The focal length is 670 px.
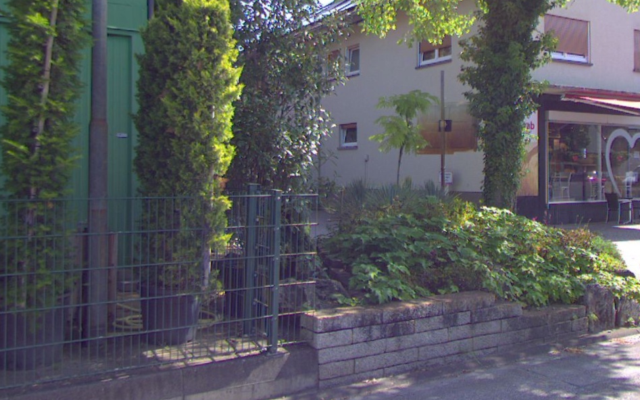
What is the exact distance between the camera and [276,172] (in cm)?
573

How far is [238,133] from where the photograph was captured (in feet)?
18.2

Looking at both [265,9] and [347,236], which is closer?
[265,9]

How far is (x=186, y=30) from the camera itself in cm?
419

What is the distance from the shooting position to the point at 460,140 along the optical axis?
11.2 metres

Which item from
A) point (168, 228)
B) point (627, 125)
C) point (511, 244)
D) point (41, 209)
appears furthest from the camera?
point (627, 125)

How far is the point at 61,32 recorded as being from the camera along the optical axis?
13.0ft

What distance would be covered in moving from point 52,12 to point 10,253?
1.37 metres

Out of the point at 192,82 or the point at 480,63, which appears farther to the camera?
the point at 480,63

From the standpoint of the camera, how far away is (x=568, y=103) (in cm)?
1882

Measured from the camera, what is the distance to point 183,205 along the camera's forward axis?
448cm

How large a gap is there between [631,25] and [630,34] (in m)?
0.28

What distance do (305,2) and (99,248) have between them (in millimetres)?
2895

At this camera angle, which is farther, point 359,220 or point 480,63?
point 480,63

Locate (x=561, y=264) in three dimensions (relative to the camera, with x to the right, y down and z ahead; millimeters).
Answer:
(2601, 663, 7183)

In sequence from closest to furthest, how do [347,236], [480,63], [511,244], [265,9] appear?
1. [265,9]
2. [347,236]
3. [511,244]
4. [480,63]

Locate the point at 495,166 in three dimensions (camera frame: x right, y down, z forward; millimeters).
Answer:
(2837, -530, 10763)

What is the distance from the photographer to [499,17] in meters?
10.5

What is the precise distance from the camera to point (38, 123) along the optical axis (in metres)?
3.90

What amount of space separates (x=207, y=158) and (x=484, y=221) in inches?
179

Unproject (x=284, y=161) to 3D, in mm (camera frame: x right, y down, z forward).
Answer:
(-302, -320, 5680)

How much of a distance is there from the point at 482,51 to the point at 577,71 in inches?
390

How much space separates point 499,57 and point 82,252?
7688 millimetres
